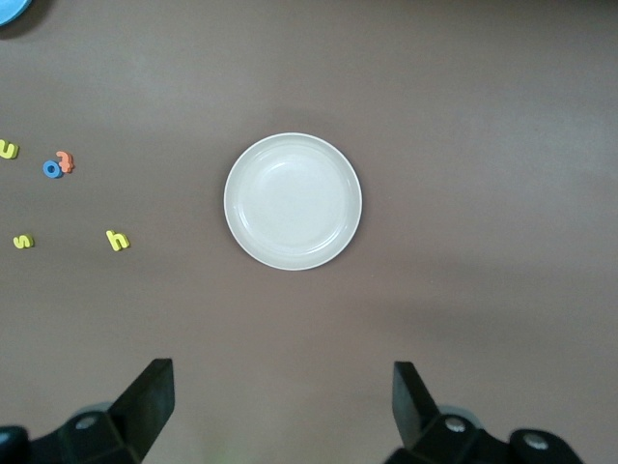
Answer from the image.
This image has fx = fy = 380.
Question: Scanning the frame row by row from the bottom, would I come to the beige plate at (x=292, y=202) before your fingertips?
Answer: no

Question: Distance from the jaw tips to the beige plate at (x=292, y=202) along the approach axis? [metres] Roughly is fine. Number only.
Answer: 0.40

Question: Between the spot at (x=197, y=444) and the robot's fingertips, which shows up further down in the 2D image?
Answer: the spot at (x=197, y=444)

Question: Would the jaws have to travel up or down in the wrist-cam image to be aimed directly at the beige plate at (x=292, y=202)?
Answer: up

